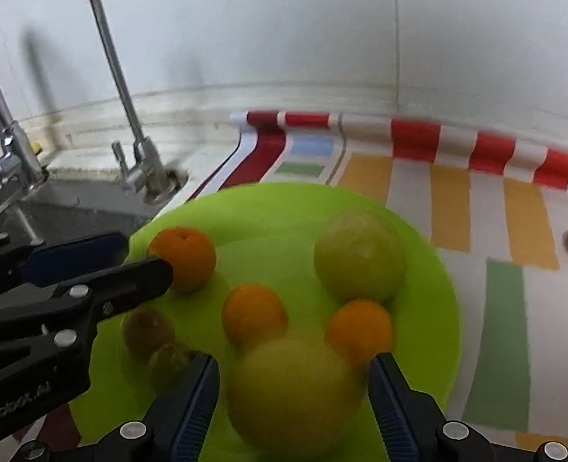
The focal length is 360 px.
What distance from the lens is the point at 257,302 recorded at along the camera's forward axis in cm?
16.8

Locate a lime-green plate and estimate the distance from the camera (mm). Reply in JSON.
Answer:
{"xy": [428, 271], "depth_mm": 185}

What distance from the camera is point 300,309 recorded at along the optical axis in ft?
0.64

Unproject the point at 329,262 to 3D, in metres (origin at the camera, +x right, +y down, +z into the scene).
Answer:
(0.022, 0.015, 0.174)

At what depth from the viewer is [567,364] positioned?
0.465ft

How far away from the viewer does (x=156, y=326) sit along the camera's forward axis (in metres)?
0.17

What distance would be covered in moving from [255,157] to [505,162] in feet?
0.76

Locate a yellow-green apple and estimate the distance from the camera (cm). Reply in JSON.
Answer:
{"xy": [294, 399], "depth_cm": 10.9}

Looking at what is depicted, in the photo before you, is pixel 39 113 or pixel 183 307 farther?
pixel 39 113

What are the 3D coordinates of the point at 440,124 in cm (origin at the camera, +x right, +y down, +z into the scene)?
(12.9, -9.1, 27.2)

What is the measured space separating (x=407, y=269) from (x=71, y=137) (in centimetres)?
51.4

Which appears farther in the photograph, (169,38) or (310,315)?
(169,38)

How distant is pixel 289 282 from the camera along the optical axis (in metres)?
0.21

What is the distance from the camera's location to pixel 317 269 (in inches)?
7.18

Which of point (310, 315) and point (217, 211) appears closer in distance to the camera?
point (310, 315)

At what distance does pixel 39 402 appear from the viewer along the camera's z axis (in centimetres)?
7.1

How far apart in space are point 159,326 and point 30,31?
510 millimetres

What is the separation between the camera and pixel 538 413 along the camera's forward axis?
0.416ft

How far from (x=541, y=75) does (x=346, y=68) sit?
174 millimetres
